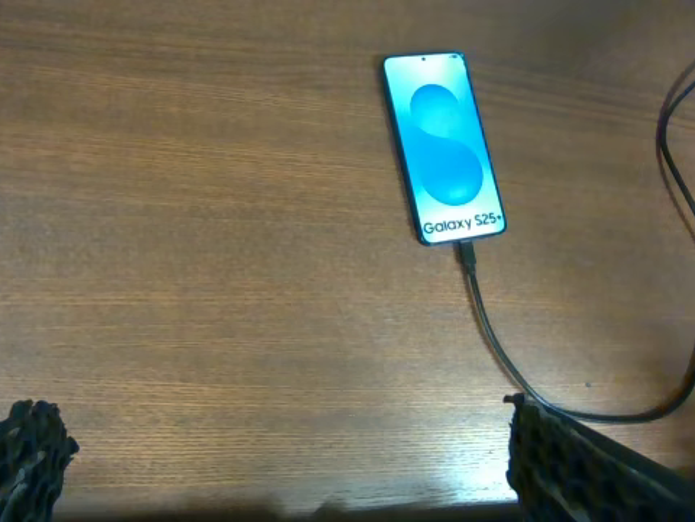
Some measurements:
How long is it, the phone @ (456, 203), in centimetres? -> 15.6 centimetres
